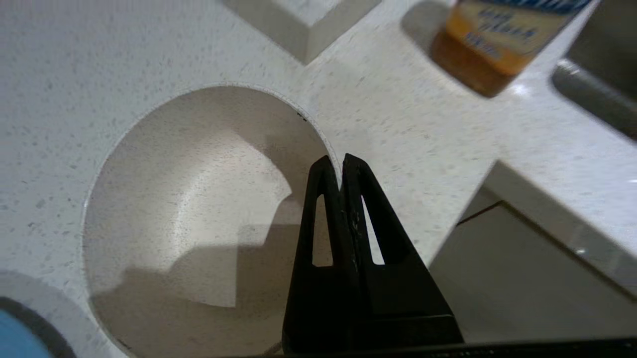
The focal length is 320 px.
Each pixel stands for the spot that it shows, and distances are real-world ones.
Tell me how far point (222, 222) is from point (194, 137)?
0.153 feet

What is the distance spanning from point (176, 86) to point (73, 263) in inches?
5.32

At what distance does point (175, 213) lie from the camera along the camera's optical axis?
0.574ft

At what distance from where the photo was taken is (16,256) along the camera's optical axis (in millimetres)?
191

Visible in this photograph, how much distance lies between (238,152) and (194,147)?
0.02 m

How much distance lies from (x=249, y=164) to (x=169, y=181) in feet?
0.14

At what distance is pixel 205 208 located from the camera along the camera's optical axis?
17.6cm

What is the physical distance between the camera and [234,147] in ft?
0.57

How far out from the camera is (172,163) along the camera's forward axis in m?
0.17

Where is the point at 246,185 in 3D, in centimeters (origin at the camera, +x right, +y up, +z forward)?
(-3.9, -0.1, 17.6)

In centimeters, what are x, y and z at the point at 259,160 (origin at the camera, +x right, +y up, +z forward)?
(-3.2, 1.2, 17.5)

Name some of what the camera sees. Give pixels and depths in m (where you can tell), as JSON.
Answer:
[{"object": "speckled countertop", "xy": [423, 129]}, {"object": "cream-white bowl", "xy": [188, 209], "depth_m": 0.176}, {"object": "light-blue plate", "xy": [15, 338]}]

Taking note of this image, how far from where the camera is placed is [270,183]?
0.573 ft

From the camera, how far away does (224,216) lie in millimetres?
175

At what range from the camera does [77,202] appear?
0.20 metres
